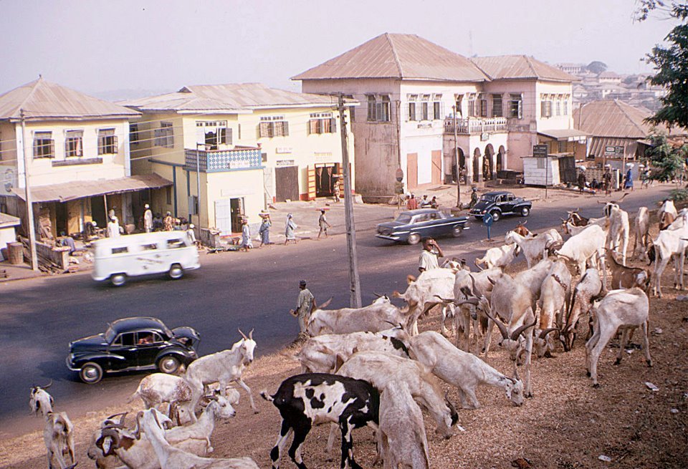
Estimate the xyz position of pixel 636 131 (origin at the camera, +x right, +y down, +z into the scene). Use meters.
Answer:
(24.58, -8.67, 60.81)

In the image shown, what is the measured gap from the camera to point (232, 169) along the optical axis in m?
37.8

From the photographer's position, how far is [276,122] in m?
45.4

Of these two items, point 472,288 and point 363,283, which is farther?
point 363,283

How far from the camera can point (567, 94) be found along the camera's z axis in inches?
2393

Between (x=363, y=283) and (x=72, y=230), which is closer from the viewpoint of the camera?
(x=363, y=283)

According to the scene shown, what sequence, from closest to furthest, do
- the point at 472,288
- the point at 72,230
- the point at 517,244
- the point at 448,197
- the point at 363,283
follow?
the point at 472,288 → the point at 517,244 → the point at 363,283 → the point at 72,230 → the point at 448,197

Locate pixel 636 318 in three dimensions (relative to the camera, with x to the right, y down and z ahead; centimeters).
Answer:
(524, 152, 1300)

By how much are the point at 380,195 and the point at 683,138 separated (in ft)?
81.7

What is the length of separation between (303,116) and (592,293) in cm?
3380

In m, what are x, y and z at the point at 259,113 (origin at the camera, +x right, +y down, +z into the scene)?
(-5.16, -7.42, 44.34)

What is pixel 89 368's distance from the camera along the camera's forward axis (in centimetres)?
1792

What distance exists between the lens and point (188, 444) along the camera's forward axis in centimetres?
1117

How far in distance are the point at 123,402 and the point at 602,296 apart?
10.9m

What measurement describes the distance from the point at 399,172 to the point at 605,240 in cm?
2814

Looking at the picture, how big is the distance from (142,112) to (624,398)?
3579cm

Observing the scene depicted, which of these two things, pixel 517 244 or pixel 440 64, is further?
pixel 440 64

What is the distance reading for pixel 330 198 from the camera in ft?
157

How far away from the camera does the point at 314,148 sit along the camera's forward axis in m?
47.4

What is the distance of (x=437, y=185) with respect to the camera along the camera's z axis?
52.7m

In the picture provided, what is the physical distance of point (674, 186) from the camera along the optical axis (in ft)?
176

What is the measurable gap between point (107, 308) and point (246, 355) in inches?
447

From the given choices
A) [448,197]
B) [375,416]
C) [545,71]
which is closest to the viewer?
[375,416]
